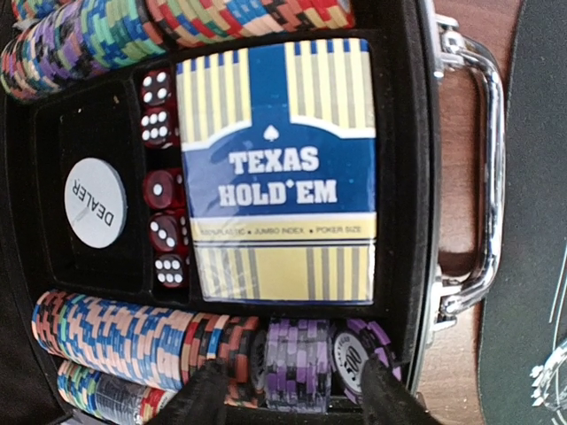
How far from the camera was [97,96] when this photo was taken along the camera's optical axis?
0.115 metres

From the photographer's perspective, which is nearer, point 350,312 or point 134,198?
point 350,312

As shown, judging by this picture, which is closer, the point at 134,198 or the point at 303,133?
the point at 303,133

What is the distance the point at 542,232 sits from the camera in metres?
0.105

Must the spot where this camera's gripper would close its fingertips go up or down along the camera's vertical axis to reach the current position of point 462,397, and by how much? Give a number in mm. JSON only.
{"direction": "down", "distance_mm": 48}

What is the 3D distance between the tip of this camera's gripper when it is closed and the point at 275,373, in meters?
0.007

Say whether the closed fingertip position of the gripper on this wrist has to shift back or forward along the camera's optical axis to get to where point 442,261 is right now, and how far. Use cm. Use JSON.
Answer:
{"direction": "forward", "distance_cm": 2.5}

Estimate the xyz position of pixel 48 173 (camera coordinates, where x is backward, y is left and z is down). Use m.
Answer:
(-0.126, 0.135, -0.026)

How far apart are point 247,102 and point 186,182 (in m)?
0.035

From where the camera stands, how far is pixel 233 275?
107 mm

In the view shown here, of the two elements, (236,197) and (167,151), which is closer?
(236,197)

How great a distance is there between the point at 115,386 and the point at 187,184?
0.382 feet

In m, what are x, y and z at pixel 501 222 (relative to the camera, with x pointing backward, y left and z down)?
(-0.104, -0.088, 0.001)

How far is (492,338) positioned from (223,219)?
0.138m

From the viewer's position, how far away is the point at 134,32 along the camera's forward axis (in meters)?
0.081

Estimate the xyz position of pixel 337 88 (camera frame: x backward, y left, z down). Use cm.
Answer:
(-8.5, -1.4, -4.1)

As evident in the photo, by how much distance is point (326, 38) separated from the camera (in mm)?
87

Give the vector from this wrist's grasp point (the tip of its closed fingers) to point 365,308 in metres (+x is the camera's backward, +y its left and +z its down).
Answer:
(-0.010, -0.026, -0.020)

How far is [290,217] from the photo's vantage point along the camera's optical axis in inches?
3.85

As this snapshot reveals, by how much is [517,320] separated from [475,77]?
0.117m

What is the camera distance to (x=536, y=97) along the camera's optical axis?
0.094m

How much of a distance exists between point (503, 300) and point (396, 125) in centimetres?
9.9

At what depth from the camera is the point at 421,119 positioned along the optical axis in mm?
75

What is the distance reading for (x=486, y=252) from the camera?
0.353 feet

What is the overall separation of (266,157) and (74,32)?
9.4 centimetres
